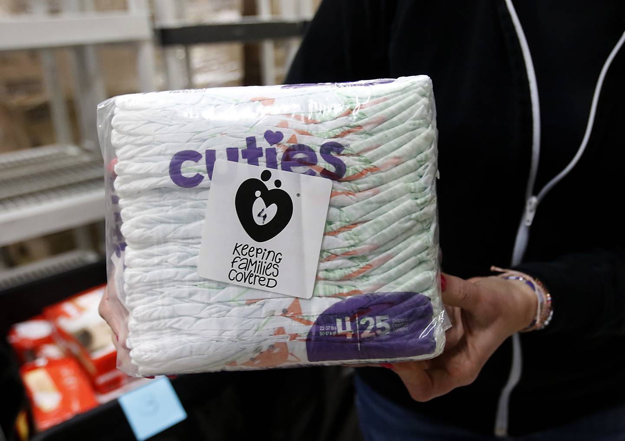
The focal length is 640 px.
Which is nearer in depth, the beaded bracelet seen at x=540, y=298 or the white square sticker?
the white square sticker

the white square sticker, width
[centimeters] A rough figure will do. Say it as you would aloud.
nine centimetres

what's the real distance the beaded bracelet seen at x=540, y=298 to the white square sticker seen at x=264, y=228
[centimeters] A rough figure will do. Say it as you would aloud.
twenty-three centimetres

